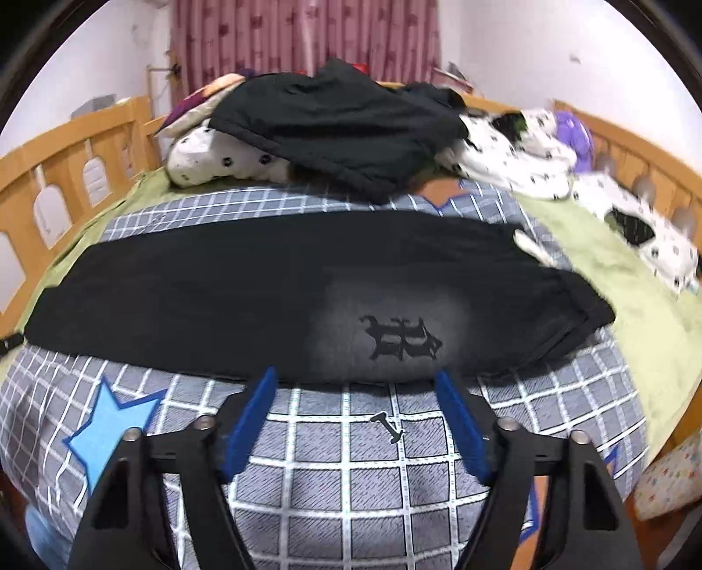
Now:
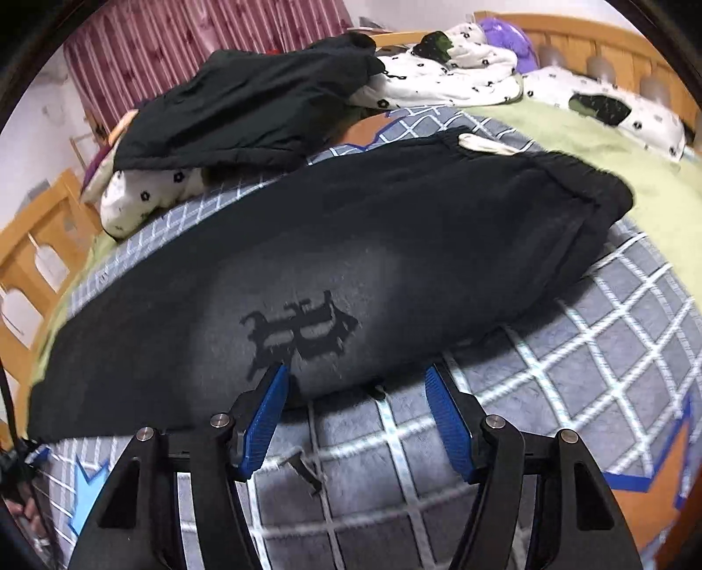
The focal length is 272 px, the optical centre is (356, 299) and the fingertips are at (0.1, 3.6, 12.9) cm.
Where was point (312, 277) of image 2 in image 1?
[407, 305]
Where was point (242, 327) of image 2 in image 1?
[361, 323]
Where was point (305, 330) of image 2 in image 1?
[408, 338]
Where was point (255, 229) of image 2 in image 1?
[350, 248]
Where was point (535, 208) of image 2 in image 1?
[551, 307]
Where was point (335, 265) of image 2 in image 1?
[424, 302]
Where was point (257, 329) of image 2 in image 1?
[372, 328]
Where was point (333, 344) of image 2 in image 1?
[428, 352]
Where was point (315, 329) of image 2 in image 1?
[414, 339]
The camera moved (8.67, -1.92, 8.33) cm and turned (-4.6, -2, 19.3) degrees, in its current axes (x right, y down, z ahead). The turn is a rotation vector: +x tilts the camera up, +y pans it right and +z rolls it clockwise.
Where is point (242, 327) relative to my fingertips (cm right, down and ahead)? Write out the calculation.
Same point in image 1: (361, 323)
Lens distortion: small
With the camera's turn undone = (361, 323) rotated by (4.6, 2, -19.3) degrees = (374, 297)
Parallax in x = 374 - 242 = 132 px
Pixels from centre = 374 - 356 = 18 px
Depth = (focal length * move right - pixels from centre * move ahead) / parallax = (272 * 8.67 - 18 * 8.33) / 132 = (2358.24 - 149.94) / 132 = 2208.3 / 132 = 16.7 cm
Right of the camera ≈ -7.5 cm
Down from the camera ≈ 1.9 cm
From the fingertips = (right, down, depth) - fingertips = (-7.5, 1.9, 16.7) - (0.1, 3.6, 12.9) = (-7.6, -1.7, 3.8) cm
Between the fingers? no
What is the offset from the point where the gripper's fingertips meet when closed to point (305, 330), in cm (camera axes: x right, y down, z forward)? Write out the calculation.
Same point in image 1: (408, 338)
Lens distortion: small
With the camera's turn undone = (408, 338) rotated by (4.6, 2, -19.3) degrees = (424, 296)
Parallax in x = 424 - 305 = 119 px
Pixels from centre = 424 - 356 = 68 px
Depth = (focal length * move right - pixels from centre * move ahead) / parallax = (272 * 8.67 - 68 * 8.33) / 119 = (2358.24 - 566.44) / 119 = 1791.8 / 119 = 15.1 cm
Right of the camera = (x - centre x) * depth / focal length = (305 - 356) * 15.1 / 272 = -2.8 cm
Down from the camera = (y - centre y) * depth / focal length = (330 - 299) * 15.1 / 272 = 1.7 cm
From the fingertips = (right, down, depth) - fingertips = (-2.8, 1.7, 15.1) - (0.1, 3.6, 12.9) = (-2.9, -1.9, 2.2) cm
Between the fingers? no
